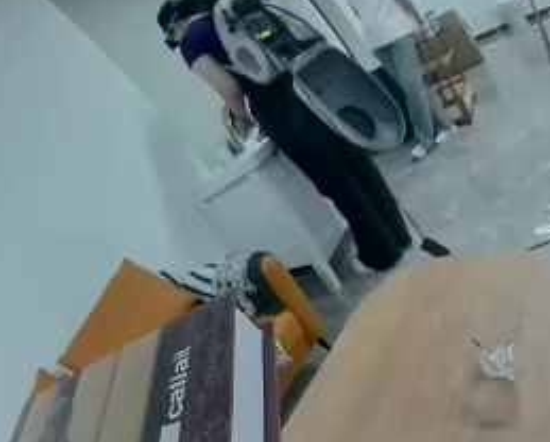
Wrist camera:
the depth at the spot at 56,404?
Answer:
13.0 centimeters.
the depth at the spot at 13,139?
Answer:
123.5 centimeters.
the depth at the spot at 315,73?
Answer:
124.8 centimeters.
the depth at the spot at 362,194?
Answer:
152.7 centimeters.
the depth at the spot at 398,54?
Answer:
238.6 centimeters.
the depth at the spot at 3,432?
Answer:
79.7 centimeters.
